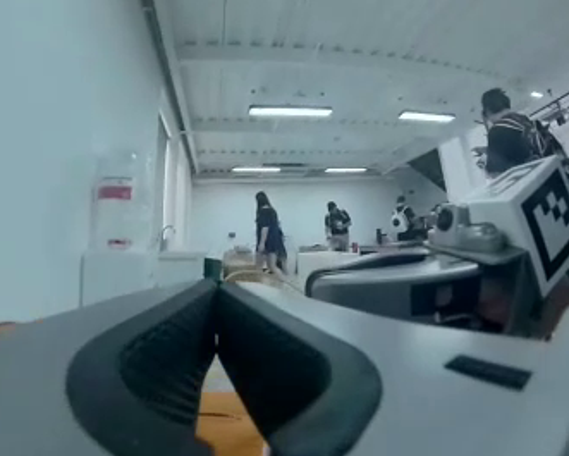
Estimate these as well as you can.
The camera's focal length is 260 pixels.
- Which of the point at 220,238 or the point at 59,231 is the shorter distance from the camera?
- The point at 59,231.
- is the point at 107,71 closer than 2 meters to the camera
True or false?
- True.
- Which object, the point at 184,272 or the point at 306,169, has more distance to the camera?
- The point at 306,169.
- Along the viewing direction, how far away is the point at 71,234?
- About 0.81 meters.
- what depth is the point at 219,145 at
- About 4.36 meters.
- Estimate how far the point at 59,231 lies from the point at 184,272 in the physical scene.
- About 1.27 meters.
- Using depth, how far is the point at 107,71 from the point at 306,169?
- About 4.42 meters.
